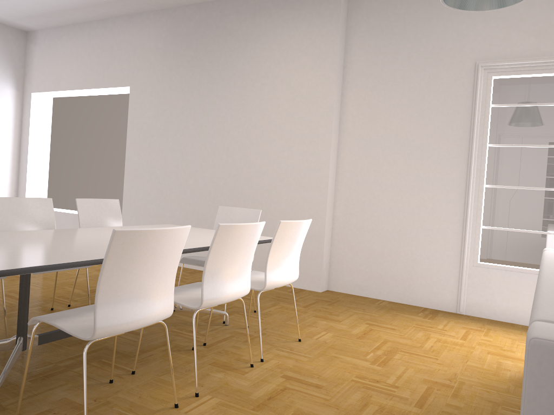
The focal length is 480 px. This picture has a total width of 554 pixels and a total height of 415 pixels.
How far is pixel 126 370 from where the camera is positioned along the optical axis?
283 centimetres

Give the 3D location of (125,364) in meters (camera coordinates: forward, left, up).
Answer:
(2.92, 0.92, -1.02)

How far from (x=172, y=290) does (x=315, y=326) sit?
196cm

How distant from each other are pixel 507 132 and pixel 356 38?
1.93 metres

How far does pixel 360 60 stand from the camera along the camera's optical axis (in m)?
5.38

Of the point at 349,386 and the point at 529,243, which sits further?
the point at 529,243

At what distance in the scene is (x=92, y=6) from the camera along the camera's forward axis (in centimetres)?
671

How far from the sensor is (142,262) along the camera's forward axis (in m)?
2.10

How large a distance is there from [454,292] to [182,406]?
3.32 meters

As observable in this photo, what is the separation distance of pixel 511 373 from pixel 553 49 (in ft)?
9.87

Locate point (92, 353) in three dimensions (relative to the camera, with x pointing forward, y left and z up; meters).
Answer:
(3.07, 1.18, -1.00)

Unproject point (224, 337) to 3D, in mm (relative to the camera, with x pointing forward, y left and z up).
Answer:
(3553, 391, -1042)

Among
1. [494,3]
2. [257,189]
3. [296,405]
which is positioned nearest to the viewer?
[296,405]

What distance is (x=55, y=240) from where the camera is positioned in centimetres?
296

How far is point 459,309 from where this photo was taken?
15.8ft

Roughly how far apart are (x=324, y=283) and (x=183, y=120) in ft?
9.40

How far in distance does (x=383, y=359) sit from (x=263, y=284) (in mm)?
985

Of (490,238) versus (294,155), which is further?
(294,155)

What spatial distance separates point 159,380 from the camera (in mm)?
2719

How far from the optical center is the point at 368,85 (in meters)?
5.33

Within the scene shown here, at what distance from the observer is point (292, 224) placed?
3212 millimetres

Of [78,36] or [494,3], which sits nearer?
[494,3]

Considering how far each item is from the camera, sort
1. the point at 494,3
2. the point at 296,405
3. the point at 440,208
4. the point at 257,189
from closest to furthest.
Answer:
1. the point at 296,405
2. the point at 494,3
3. the point at 440,208
4. the point at 257,189
